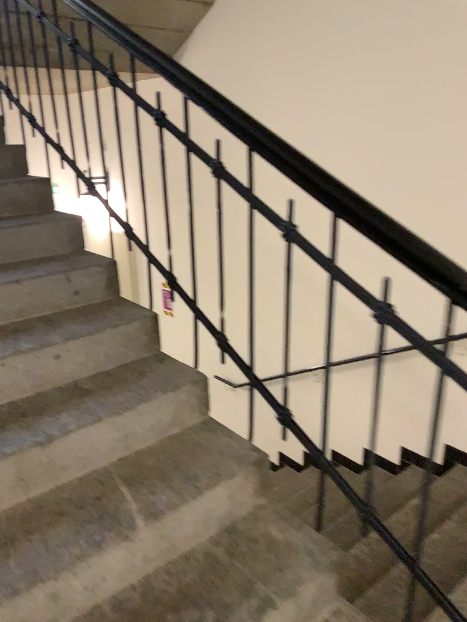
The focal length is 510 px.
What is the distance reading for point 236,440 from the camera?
161cm

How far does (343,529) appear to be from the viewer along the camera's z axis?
277 centimetres

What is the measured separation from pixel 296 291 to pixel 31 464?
263 centimetres

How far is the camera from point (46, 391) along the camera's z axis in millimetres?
1672

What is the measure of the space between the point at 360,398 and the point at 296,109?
212 centimetres

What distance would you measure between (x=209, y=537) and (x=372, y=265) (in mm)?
2447

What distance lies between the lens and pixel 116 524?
1.30m

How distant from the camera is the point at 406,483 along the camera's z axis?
3.30 metres

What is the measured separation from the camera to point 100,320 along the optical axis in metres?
1.85

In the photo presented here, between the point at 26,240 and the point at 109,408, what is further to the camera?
the point at 26,240

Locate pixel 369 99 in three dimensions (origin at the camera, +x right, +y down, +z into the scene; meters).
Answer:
(0.84, -1.26, 3.15)

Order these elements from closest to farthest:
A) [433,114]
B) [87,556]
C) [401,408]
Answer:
[87,556] < [433,114] < [401,408]

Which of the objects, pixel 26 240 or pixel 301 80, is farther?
pixel 301 80

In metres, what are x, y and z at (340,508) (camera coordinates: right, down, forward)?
(0.64, 1.20, 3.03)

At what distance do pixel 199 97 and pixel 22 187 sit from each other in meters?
1.26

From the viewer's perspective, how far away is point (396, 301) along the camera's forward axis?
10.9 feet

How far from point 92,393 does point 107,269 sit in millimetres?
653

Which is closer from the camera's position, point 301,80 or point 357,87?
point 357,87

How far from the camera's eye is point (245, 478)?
5.02ft

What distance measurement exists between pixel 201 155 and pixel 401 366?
2474 mm

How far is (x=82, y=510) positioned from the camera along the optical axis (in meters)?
1.33

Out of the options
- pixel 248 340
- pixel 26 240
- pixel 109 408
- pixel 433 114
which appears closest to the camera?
pixel 109 408

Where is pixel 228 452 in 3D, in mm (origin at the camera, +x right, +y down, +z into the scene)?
(-12, 448, 1554)
